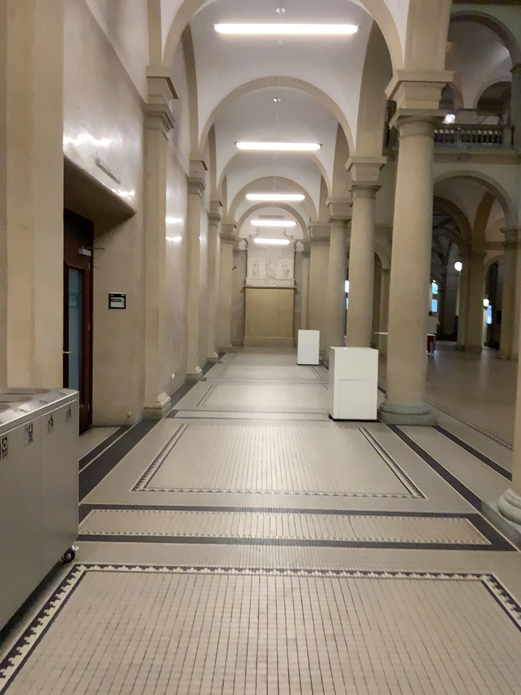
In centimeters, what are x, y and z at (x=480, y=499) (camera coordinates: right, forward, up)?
(173, 457, -122)

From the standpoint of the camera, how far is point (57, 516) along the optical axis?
3.27 metres

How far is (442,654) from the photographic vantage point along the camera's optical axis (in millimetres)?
2543

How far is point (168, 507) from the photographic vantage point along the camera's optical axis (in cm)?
438

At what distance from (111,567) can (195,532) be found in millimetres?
722

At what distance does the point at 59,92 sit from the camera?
3.99 metres

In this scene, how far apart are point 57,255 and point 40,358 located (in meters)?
0.69

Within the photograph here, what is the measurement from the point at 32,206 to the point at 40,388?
3.90ft

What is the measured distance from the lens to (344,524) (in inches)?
162

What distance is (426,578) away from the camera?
129 inches

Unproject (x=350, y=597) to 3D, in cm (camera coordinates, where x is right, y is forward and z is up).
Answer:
(47, 304, -133)

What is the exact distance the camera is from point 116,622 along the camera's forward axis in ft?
9.04

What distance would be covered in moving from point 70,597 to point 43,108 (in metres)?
3.01

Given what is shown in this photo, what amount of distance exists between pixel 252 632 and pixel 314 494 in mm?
2086

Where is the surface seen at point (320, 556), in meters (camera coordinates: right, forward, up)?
(0.36, 3.55, -1.30)

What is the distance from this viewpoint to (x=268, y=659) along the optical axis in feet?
8.13

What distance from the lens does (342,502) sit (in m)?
4.54
